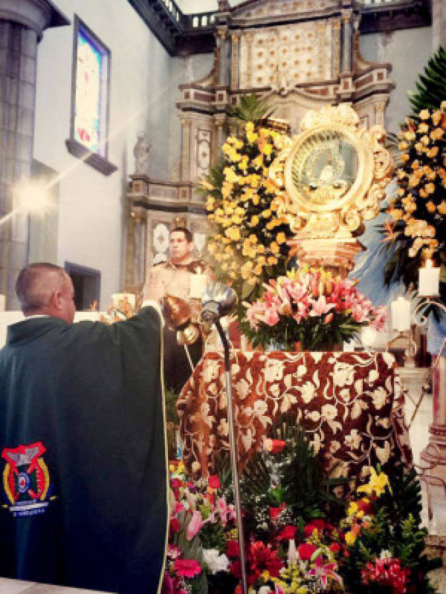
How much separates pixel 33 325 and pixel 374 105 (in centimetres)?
1152

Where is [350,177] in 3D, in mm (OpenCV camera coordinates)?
(783, -736, 3750)

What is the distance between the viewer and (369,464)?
243 centimetres

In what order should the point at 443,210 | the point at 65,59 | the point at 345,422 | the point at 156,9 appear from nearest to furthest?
the point at 345,422 < the point at 443,210 < the point at 65,59 < the point at 156,9

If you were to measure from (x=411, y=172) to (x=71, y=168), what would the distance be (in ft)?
27.7

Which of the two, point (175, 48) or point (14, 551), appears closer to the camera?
point (14, 551)

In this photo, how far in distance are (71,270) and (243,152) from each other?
24.9ft

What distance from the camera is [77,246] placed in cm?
1122

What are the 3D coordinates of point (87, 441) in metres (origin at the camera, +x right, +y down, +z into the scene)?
(-0.45, 0.48, 2.02)

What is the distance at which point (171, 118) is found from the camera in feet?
50.2

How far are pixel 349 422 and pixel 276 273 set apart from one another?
6.01ft

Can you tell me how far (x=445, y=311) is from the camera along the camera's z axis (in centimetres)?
361

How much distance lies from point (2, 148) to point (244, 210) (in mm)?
5823

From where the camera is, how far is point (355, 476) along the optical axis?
8.02ft

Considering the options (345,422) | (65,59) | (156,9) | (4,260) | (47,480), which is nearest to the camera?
(47,480)

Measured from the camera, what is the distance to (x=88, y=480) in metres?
2.01

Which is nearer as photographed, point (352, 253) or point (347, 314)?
point (347, 314)

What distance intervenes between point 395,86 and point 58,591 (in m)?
12.4

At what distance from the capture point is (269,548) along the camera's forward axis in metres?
2.30

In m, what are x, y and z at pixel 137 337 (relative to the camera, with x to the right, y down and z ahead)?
(-0.30, 0.14, 2.14)

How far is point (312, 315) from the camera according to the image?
265cm

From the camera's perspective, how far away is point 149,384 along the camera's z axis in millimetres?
2131

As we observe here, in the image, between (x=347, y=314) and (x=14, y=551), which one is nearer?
(x=14, y=551)
